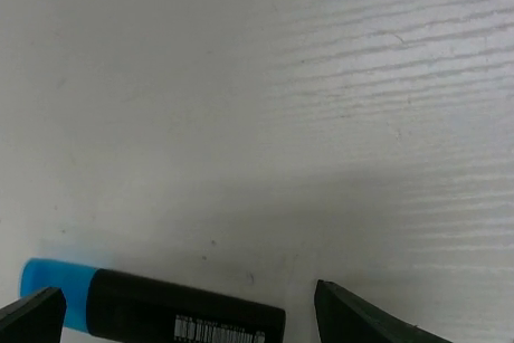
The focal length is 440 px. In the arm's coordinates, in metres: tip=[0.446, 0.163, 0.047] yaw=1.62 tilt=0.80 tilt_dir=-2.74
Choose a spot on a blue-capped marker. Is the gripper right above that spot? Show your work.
Blue-capped marker: pixel (121, 306)
Where the gripper would land: (202, 284)
Error right in the image: about -0.028 m
Error up in the image: about -0.008 m
Image right, in the arm's axes = (cos(yaw), sin(yaw)) = (cos(1.62), sin(1.62)) = (-0.049, 0.999)
Image up, in the arm's axes = (-sin(yaw), cos(yaw)) = (-0.999, -0.049)
Move = error right * image right + error up * image up = -0.028 * (-0.049, 0.999) + (-0.008) * (-0.999, -0.049) = (0.009, -0.028) m
New position = tip + move = (0.446, 0.163) + (0.009, -0.028) = (0.455, 0.135) m
Distance to move = sqrt(0.009^2 + (-0.028)^2) = 0.029 m
Lined up (within 0.02 m)? 0.029 >= 0.02, so no
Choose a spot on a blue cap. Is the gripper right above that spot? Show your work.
Blue cap: pixel (41, 273)
Where the gripper would land: (202, 284)
Error right in the image: about -0.064 m
Error up in the image: about 0.002 m
Image right, in the arm's axes = (cos(yaw), sin(yaw)) = (cos(1.62), sin(1.62)) = (-0.049, 0.999)
Image up, in the arm's axes = (-sin(yaw), cos(yaw)) = (-0.999, -0.049)
Move = error right * image right + error up * image up = -0.064 * (-0.049, 0.999) + 0.002 * (-0.999, -0.049) = (0.001, -0.064) m
New position = tip + move = (0.446, 0.163) + (0.001, -0.064) = (0.447, 0.099) m
Distance to move = sqrt(0.001^2 + (-0.064)^2) = 0.064 m
Lined up (within 0.02 m)? 0.064 >= 0.02, so no
